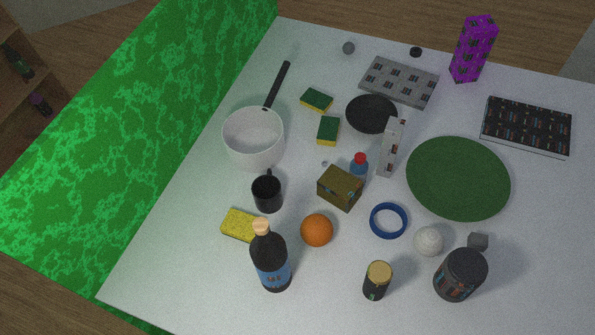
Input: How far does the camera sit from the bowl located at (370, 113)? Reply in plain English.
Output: The range from the camera to the bowl located at (370, 113) is 124 centimetres.
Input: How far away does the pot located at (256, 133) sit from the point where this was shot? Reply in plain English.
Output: The scene depth at the pot located at (256, 133) is 122 centimetres.
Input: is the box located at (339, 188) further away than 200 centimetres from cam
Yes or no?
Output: No
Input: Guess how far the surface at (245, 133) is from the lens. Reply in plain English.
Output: The surface at (245, 133) sits 123 centimetres from the camera.
